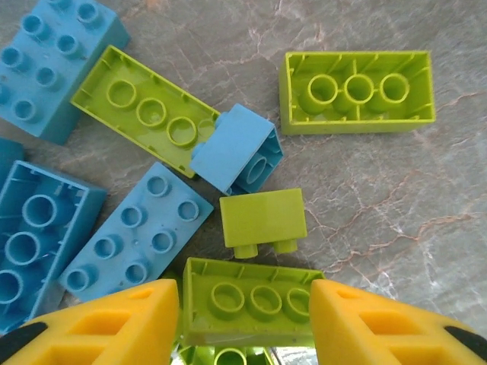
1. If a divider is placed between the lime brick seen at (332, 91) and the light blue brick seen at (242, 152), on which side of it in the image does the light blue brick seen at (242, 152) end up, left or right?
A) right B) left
B
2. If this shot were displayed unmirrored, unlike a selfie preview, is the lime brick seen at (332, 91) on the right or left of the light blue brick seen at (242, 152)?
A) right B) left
A
